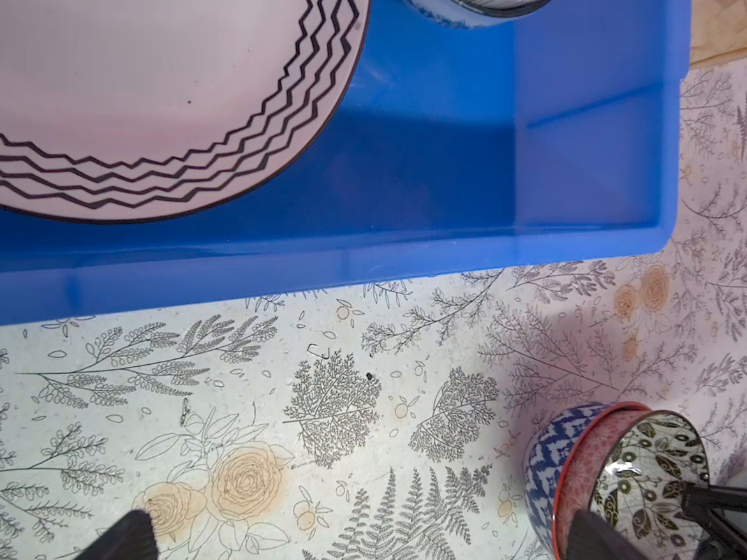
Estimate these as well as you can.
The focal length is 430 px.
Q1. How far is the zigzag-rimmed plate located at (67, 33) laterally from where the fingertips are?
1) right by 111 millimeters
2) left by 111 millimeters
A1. 2

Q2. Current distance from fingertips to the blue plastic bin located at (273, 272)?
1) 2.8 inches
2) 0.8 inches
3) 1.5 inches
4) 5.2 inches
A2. 1

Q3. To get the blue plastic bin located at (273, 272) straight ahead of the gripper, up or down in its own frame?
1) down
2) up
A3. 2

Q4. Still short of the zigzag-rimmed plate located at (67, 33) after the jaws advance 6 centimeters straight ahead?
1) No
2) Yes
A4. 2

